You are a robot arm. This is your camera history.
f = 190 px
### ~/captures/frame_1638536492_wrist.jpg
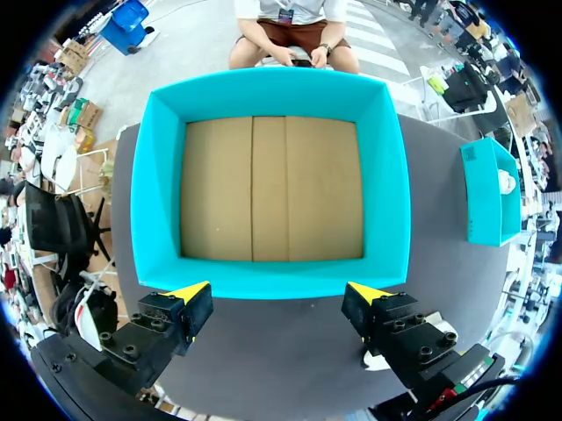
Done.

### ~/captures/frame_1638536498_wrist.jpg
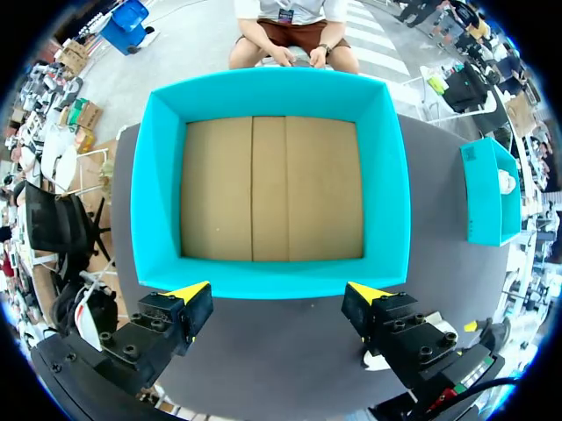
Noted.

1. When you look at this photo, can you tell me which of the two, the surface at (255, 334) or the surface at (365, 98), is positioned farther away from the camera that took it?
The surface at (255, 334)
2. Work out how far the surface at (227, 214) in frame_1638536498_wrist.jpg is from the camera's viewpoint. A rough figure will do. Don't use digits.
Thirty-three centimetres
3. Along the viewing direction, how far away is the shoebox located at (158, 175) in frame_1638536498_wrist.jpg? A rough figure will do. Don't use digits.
Twenty-six centimetres
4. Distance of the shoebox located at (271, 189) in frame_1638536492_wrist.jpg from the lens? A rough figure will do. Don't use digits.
Thirty-three centimetres
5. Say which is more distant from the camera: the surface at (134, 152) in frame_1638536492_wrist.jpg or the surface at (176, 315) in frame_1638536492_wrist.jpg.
The surface at (134, 152) in frame_1638536492_wrist.jpg
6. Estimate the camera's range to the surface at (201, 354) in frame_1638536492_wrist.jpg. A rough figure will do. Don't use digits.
Thirty-four centimetres
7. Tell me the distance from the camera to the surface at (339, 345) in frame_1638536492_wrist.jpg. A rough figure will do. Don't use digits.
Thirty-four centimetres
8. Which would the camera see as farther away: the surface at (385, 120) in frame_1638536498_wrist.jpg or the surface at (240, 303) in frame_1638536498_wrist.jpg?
The surface at (240, 303) in frame_1638536498_wrist.jpg
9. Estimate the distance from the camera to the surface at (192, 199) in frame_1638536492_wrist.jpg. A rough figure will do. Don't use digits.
Thirty-three centimetres
